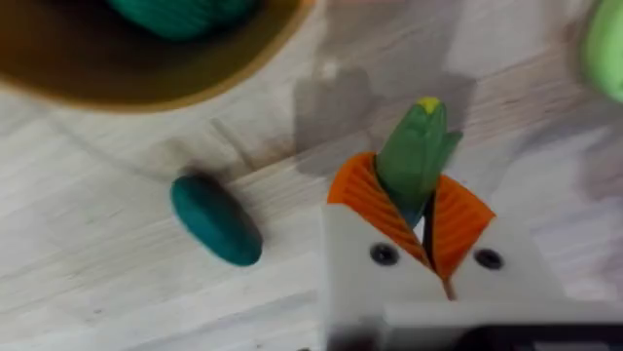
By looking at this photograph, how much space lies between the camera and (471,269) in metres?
0.112

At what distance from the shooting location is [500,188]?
0.250m

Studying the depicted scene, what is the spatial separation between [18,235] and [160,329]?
136mm

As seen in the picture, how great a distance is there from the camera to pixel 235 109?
0.708ft

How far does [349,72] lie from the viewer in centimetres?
20.4

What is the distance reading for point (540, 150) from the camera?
23.4 centimetres

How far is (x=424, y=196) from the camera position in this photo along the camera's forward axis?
0.168 metres

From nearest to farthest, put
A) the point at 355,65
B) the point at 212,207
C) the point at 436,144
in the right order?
the point at 436,144
the point at 355,65
the point at 212,207

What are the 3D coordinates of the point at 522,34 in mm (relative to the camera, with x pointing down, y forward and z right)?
(-79, 194, 117)

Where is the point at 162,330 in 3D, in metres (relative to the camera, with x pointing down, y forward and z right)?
(0.137, 0.321, -0.133)

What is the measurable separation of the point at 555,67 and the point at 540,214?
0.365 ft

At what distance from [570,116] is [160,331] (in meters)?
0.362

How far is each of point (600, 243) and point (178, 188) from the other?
0.320 meters

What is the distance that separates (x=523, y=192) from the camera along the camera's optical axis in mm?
252

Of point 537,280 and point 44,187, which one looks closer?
point 537,280

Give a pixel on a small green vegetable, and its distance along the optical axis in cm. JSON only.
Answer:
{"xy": [417, 151], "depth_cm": 16.5}

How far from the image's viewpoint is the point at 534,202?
0.257 m

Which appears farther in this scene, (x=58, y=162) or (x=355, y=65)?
(x=58, y=162)
